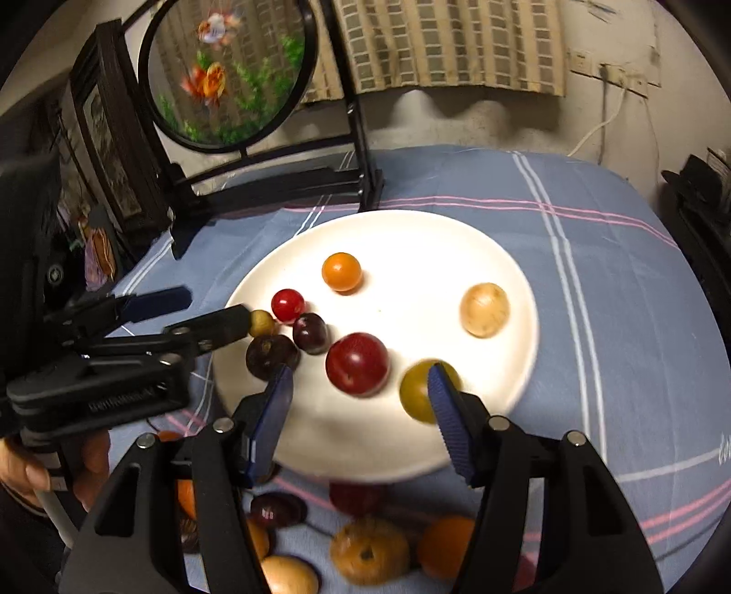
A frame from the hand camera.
### What gripper opening do I need for the orange fruit at column 341, row 269 (millimetres)?
about 36 mm

### distance from camera to the orange fruit at column 341, row 269 (millimetres)?
about 241 mm

### Is the green fruit at column 412, row 390 or is the white plate at column 420, row 261 the farther one from the camera?
the white plate

